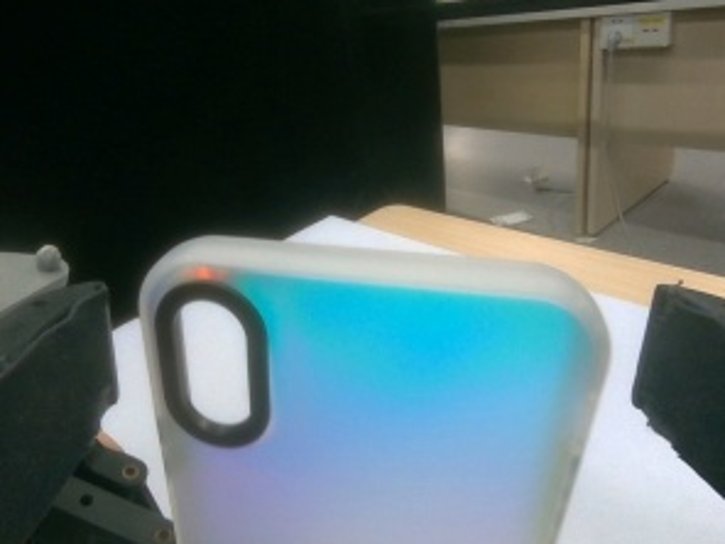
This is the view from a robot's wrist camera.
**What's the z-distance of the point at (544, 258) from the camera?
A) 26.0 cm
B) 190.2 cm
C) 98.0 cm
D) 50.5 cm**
D) 50.5 cm

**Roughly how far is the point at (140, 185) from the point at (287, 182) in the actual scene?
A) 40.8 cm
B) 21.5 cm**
A) 40.8 cm

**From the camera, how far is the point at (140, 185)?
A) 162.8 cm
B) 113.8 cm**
B) 113.8 cm

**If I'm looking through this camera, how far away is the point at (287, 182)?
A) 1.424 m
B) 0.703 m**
A) 1.424 m

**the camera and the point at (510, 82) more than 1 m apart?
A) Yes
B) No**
A) Yes

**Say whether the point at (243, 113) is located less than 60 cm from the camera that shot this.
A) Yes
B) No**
B) No

